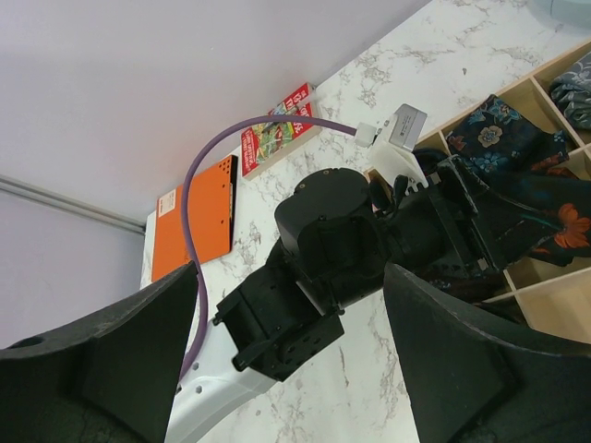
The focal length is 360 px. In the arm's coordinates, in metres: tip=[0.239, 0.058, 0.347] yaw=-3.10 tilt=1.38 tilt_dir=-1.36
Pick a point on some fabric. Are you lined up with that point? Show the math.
Fabric: pixel (569, 88)
Spot straight below the gripper: (503, 346)
Gap right in the picture ≈ 0.131 m
Gap up in the picture ≈ 0.228 m
Picture right, in the arm's axes = (cos(yaw), sin(yaw)) = (cos(-3.10), sin(-3.10)) = (-0.999, -0.042)
Picture up, in the arm's axes = (-sin(yaw), cos(yaw)) = (0.042, -0.999)
Move = gap right * picture right + gap up * picture up = 0.131 * (-0.999, -0.042) + 0.228 * (0.042, -0.999) = (-0.121, -0.233) m
Target = tip + move = (0.239, 0.058) + (-0.121, -0.233) = (0.118, -0.175) m
Length of the move = sqrt((-0.121)^2 + (-0.233)^2) = 0.263 m
Lined up (within 0.02 m)? 0.263 >= 0.02, so no
